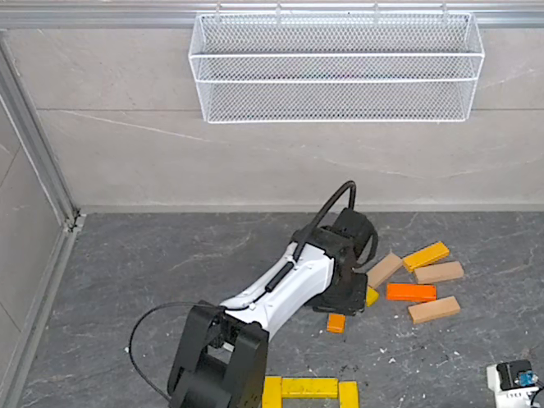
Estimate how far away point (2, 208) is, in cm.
102.6
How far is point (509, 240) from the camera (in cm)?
118.2
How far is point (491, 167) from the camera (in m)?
1.19
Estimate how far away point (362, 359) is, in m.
1.01
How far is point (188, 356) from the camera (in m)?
0.66
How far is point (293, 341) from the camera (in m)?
1.03
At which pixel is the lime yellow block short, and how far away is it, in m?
(349, 391), 0.960 m
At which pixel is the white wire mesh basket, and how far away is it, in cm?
(244, 75), 89.8 cm
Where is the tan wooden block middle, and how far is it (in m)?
(441, 271), 1.122 m
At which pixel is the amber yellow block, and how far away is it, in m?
(433, 252), 1.154 m
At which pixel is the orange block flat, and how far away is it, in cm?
(392, 291), 109.0 cm
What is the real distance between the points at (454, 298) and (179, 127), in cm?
59.6
